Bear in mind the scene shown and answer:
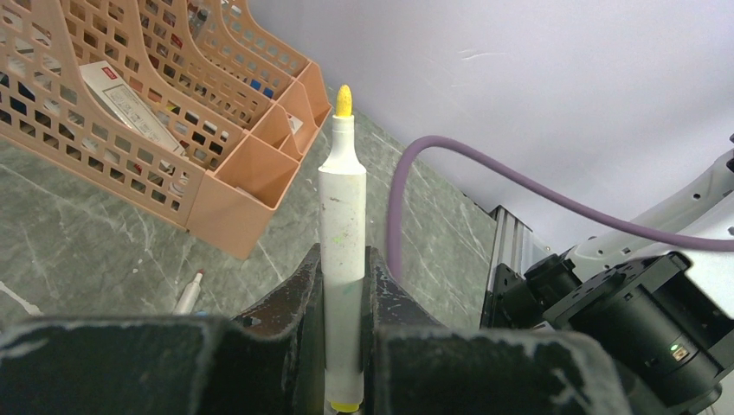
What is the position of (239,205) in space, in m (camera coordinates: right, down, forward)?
(-0.117, -0.004, 0.344)

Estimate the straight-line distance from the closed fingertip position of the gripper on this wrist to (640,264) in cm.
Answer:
20.3

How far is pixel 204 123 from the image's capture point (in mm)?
392

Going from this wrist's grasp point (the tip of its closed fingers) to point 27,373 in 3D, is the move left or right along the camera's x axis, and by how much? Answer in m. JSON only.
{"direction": "left", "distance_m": 0.023}

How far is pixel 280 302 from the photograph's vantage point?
0.09m

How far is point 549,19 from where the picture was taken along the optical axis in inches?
24.26

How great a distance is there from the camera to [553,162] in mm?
724

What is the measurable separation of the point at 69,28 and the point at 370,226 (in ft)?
1.31

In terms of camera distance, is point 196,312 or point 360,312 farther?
point 196,312

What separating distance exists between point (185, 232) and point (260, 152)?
112 mm

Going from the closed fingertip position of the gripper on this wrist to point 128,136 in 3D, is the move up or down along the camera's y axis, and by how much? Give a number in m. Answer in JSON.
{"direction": "up", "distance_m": 0.080}

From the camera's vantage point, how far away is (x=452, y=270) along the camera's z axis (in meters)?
0.58

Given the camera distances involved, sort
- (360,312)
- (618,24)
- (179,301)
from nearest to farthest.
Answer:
(360,312) → (179,301) → (618,24)

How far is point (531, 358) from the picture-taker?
0.107 feet

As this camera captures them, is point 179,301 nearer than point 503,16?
Yes

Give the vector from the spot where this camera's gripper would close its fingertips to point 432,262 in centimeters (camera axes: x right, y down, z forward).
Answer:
(10.6, 6.2, 41.5)

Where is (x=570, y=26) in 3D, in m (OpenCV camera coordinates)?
(0.338, -0.303, 0.610)

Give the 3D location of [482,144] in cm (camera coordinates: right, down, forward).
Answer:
(23.6, -13.2, 75.7)

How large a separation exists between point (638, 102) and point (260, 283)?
26.40 inches

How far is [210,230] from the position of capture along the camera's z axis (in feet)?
1.23

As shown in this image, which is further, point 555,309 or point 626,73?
point 626,73

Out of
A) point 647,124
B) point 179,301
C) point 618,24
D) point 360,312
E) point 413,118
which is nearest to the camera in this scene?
point 360,312

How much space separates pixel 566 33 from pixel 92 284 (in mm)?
733

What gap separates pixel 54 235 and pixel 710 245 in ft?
1.59

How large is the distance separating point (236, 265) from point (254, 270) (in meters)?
0.02

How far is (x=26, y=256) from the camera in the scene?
295mm

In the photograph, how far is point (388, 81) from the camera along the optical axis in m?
0.77
